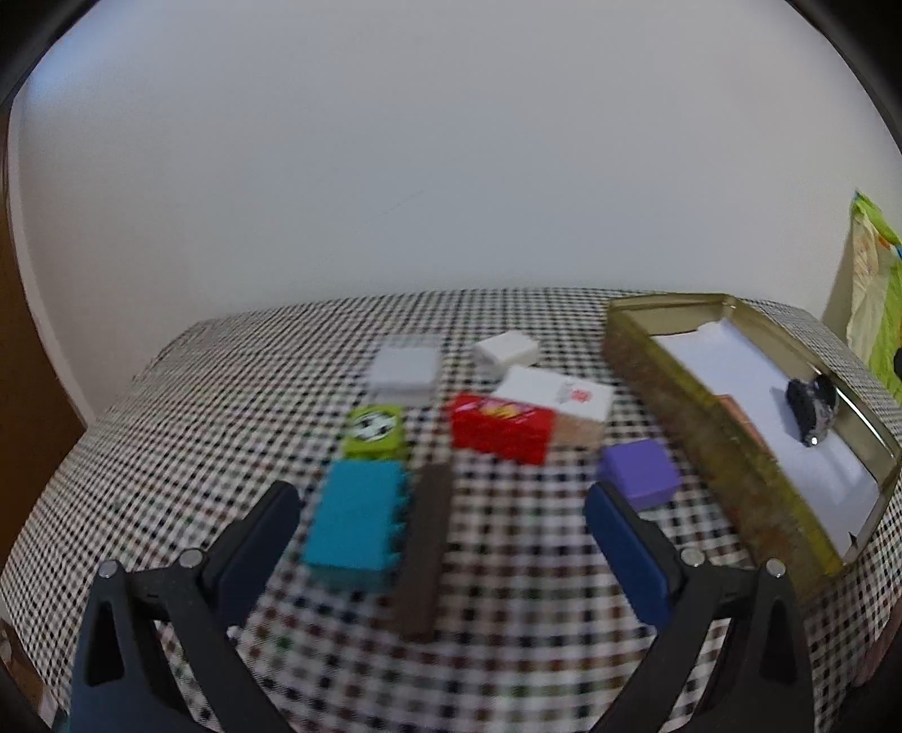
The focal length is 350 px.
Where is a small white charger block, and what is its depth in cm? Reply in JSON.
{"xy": [499, 352], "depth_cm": 29.7}
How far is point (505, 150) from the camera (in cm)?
36.5
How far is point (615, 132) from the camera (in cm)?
31.7
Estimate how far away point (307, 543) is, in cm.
15.0
